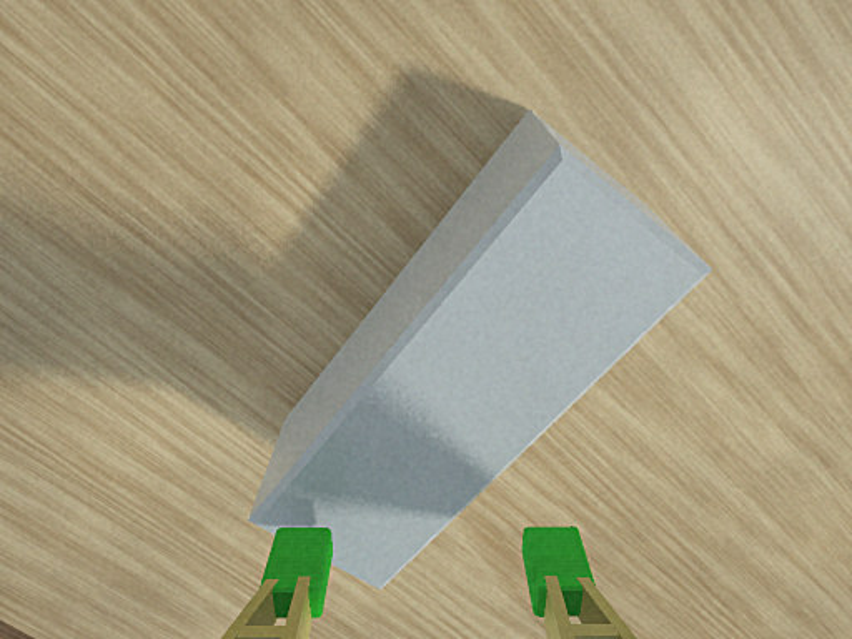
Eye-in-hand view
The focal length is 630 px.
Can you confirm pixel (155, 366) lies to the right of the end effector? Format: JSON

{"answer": false}

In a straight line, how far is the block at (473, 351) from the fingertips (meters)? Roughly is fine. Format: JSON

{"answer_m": 0.04}

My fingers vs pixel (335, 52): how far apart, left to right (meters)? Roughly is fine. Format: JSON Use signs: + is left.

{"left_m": 0.02}

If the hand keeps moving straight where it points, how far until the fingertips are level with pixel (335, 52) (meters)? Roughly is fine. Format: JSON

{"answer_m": 0.04}

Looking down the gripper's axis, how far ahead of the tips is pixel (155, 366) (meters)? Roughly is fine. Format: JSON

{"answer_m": 0.04}

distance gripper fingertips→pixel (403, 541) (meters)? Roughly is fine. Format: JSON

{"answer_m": 0.01}

